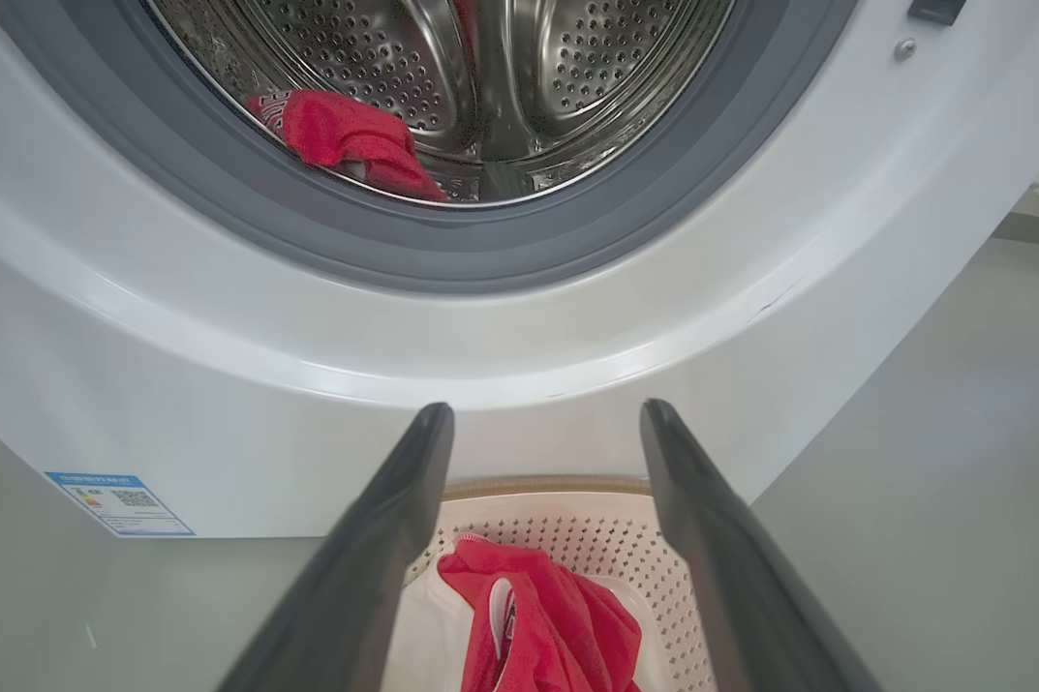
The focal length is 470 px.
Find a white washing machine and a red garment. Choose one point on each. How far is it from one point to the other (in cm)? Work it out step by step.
White washing machine: pixel (207, 311), depth: about 24.5 cm
Red garment: pixel (336, 129), depth: about 25.5 cm
Difference in the image plane: about 12.1 cm
Depth difference = 25.5 - 24.5 = 1.0 cm
Total distance = sqrt(difference in the image plane^2 + depth difference^2) = sqrt(12.1^2 + 1.0^2) = 12.1 cm
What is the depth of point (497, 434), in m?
0.324
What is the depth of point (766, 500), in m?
0.520
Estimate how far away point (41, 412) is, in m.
0.270
